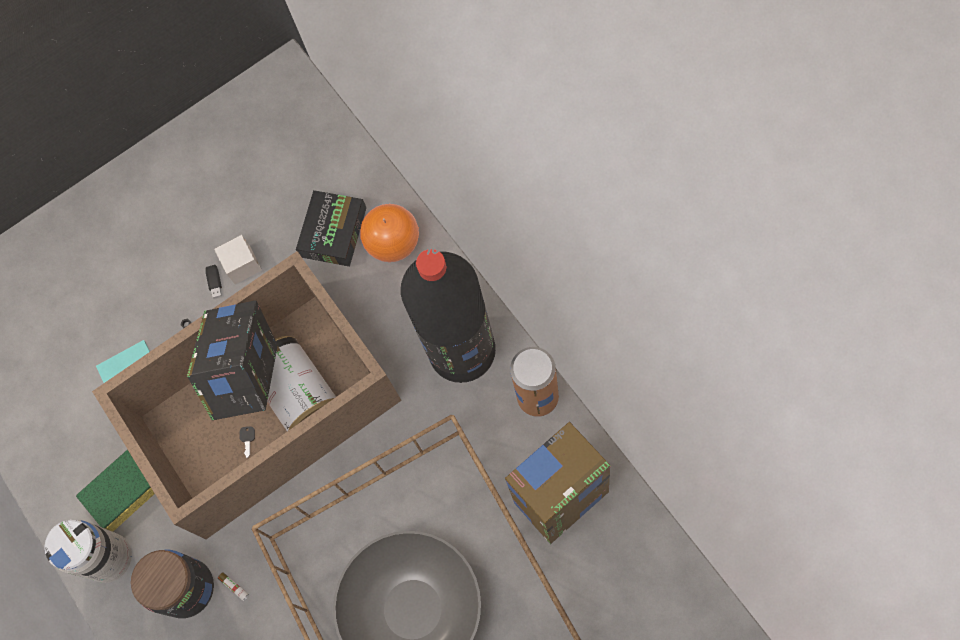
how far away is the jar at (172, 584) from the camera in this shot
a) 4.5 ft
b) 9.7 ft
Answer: a)
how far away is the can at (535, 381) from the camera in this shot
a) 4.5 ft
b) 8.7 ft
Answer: a)
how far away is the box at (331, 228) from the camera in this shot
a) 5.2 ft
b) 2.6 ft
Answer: a)
